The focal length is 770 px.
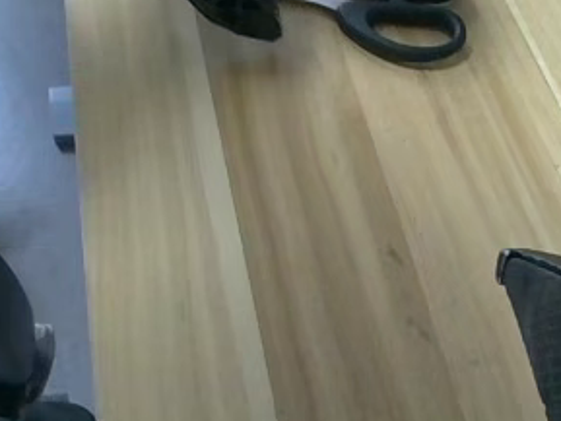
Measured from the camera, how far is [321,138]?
0.294m

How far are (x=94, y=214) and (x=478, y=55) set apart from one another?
17.0cm

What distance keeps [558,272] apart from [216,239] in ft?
0.582

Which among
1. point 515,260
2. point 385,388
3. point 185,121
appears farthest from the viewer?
point 185,121

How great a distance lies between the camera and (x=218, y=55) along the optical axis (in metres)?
0.311

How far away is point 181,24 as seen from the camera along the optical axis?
31.8 centimetres

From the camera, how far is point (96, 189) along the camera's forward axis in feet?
0.890

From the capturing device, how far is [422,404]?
0.244 meters

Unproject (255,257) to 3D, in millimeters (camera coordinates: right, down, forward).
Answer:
(-9, 16, 264)

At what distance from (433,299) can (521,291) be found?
15.9 cm

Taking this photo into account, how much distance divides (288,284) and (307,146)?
0.192 feet

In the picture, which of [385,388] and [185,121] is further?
[185,121]

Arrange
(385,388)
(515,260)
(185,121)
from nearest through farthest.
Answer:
(515,260) < (385,388) < (185,121)

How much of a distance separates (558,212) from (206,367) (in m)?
0.139

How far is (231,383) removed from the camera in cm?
23.9

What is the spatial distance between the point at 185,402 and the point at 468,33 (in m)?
0.196

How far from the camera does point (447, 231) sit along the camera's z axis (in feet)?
0.914

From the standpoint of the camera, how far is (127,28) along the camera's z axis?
1.029 feet

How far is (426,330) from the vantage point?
257mm

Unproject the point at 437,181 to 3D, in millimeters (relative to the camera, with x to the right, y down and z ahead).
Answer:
(56, -10, 290)

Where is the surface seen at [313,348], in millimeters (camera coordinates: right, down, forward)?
(10, 44, 249)
